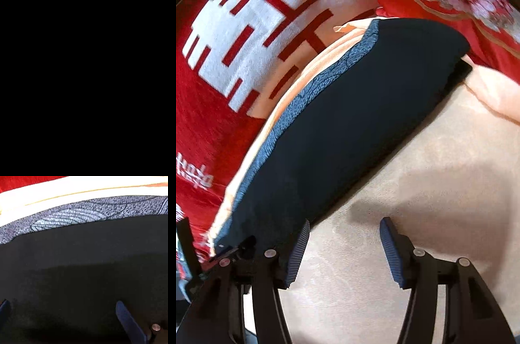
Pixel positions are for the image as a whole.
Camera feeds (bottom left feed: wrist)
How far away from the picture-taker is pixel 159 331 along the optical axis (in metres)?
0.069

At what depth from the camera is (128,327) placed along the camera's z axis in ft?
0.300

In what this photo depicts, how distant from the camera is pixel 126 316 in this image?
96mm

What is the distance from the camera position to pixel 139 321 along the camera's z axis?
8.2 centimetres

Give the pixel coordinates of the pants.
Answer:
(71, 287)
